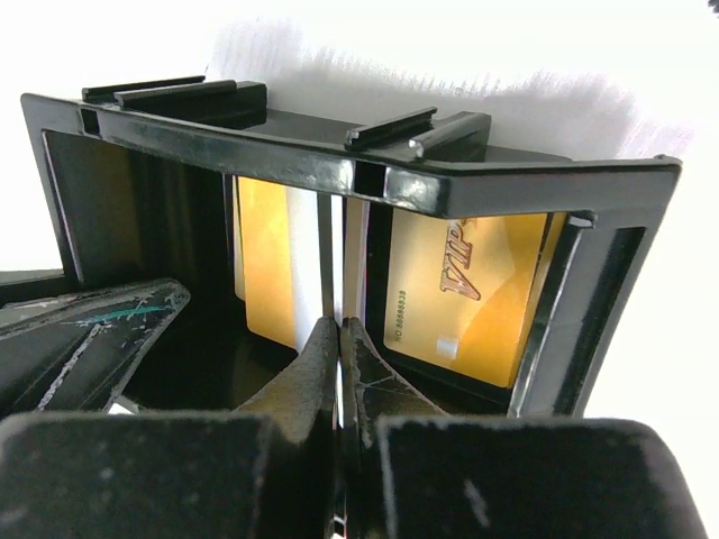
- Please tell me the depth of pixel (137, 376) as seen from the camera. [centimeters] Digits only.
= 19.8
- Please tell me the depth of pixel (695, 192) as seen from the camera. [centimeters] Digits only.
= 14.3
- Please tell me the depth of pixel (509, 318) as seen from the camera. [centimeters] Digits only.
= 15.8
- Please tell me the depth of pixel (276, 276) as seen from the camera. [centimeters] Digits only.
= 19.1
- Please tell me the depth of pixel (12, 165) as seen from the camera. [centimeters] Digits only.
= 31.1
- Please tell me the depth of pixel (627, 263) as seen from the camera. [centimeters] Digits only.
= 12.5
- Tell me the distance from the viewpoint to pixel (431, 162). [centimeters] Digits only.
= 10.2
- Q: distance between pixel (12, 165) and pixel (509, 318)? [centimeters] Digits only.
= 32.7
